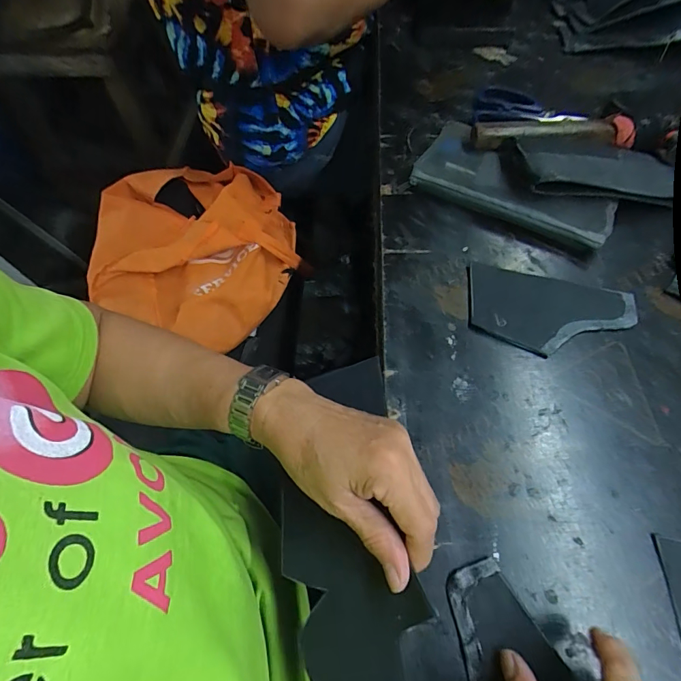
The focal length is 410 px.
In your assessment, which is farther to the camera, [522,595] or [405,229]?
[405,229]

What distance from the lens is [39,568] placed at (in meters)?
0.15

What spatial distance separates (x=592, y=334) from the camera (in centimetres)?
35.8

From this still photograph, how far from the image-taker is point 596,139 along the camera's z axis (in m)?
0.44

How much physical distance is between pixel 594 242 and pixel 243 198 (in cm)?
48.9

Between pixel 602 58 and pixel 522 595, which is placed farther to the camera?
pixel 602 58

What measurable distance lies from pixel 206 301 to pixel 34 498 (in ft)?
1.44

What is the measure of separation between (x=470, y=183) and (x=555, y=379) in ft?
0.71

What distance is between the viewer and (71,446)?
190 millimetres

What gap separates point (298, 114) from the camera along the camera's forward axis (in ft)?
2.02

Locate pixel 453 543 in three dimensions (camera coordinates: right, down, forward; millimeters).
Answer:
(80, 144, 287)

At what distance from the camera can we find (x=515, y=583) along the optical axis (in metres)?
0.28

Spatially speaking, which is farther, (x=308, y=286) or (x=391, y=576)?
(x=308, y=286)

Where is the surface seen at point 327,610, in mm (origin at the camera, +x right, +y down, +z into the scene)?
(-8, 168, 253)

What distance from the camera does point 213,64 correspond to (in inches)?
22.71

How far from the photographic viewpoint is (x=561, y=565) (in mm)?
279

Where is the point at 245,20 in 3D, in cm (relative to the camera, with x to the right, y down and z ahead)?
(-11.7, -39.6, 50.2)

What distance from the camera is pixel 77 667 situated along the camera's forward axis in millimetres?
157

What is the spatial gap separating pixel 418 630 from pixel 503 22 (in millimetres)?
682

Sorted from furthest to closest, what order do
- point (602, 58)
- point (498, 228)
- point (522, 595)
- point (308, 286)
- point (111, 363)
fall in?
point (308, 286) > point (602, 58) > point (498, 228) > point (111, 363) > point (522, 595)

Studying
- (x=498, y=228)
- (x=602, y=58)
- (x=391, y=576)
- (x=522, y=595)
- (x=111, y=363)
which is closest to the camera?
(x=391, y=576)

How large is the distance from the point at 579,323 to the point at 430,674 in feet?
0.96

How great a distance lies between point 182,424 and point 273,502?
0.15 meters
